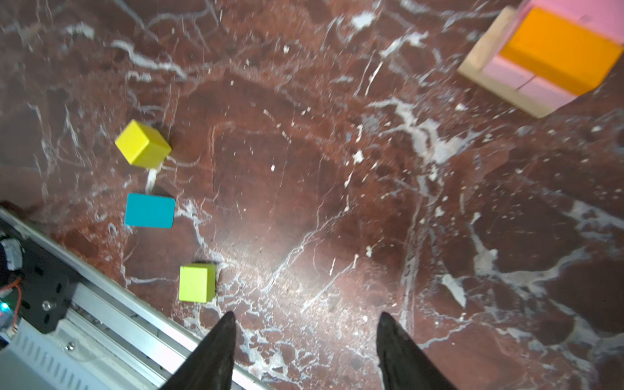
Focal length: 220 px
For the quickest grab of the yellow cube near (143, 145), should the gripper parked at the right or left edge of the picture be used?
Left
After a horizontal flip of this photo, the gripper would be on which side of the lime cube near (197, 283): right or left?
Left
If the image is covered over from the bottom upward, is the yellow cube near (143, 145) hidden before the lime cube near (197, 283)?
No
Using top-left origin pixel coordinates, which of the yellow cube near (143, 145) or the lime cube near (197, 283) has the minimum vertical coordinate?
The yellow cube
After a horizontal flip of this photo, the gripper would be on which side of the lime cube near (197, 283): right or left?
Left
